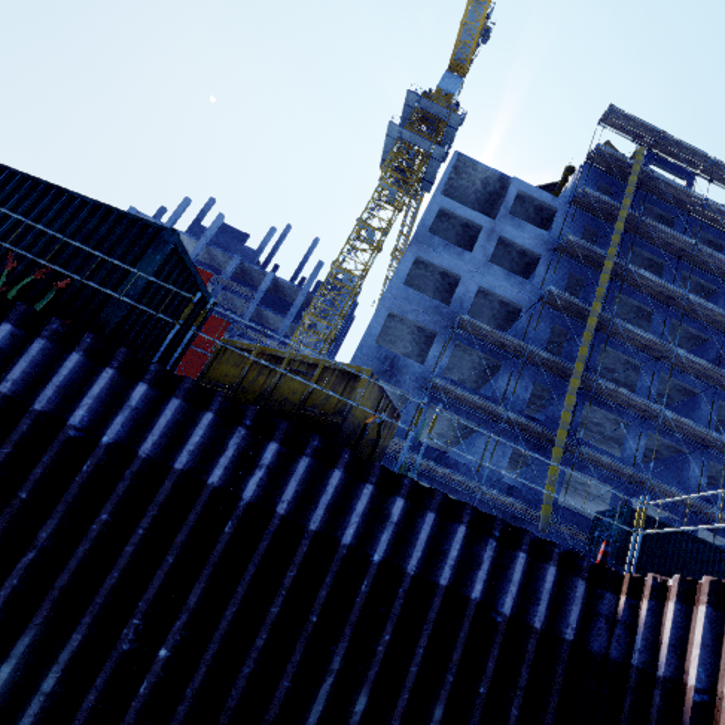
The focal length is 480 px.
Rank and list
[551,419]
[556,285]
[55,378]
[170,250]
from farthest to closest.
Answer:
[556,285], [551,419], [170,250], [55,378]

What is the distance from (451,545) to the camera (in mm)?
6612

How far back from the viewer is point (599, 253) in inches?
1092

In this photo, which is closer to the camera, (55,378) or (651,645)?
(651,645)

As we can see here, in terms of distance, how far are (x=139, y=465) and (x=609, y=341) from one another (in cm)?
2729

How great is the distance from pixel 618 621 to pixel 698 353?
29.9 meters

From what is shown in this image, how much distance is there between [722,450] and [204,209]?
57.5 metres

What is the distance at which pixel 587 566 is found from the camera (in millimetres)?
6693

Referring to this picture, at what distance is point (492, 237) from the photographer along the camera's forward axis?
29.0 m

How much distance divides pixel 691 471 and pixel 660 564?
9.96 m

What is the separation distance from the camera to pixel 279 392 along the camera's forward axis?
9.00 metres

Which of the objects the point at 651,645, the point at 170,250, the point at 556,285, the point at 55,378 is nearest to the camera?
the point at 651,645

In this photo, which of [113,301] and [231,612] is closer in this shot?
[231,612]

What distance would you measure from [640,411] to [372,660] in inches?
965

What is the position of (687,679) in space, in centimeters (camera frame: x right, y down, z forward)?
(382, 373, 498)

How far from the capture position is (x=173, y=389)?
713cm

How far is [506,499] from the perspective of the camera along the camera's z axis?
21.5m

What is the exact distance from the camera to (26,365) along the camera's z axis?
6941 mm

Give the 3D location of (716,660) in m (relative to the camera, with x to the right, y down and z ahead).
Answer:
(3.95, 3.32, 4.72)

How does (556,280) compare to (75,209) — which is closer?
(75,209)

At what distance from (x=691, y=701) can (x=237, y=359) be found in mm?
8854

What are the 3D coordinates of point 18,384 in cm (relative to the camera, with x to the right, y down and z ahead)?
(-460, 34, 687)

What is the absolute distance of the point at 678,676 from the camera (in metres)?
5.07
